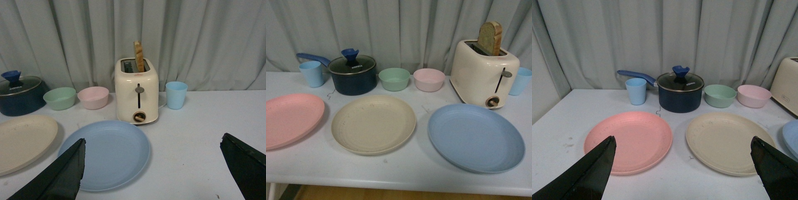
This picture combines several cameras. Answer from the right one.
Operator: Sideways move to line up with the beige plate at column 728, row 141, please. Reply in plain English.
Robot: Centering the tool tip on the beige plate at column 728, row 141 calls for a sideways translation of 6.5 inches to the right.
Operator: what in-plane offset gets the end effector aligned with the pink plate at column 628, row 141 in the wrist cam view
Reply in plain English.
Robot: The sideways and vertical offset from the gripper's axis to the pink plate at column 628, row 141 is 4.3 inches to the left and 9.9 inches down.
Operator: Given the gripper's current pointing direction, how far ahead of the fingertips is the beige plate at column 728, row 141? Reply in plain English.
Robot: The approach depth from the fingertips to the beige plate at column 728, row 141 is about 10.2 inches.
